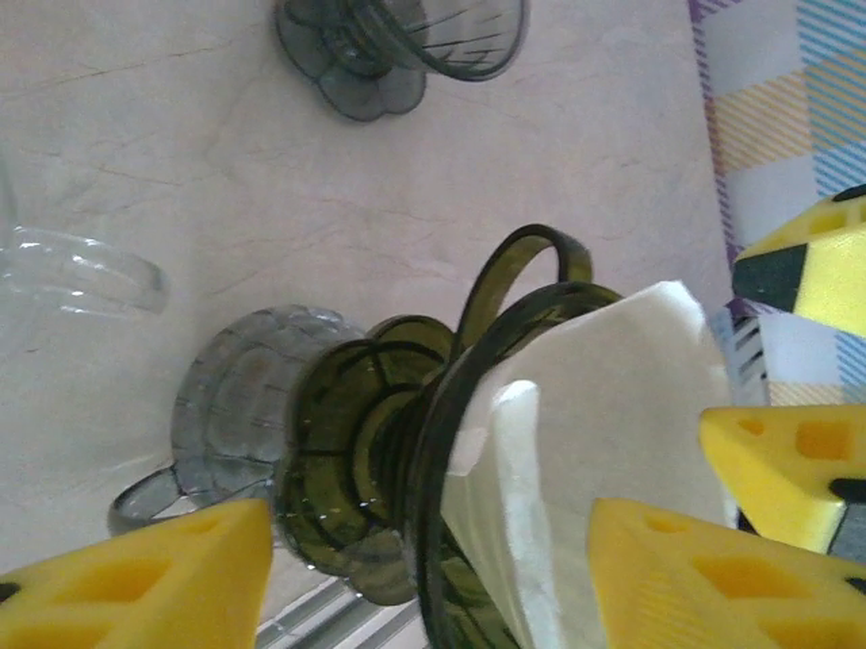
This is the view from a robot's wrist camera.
Question: If this shot were displayed unmirrored, unlike a selfie preview, is the filter on the right or left of the green dripper?
a) left b) right
Answer: b) right

Question: If the two vertical halves of the frame changed places, would the filter be found to the left of the centre line?
a) no b) yes
Answer: b) yes

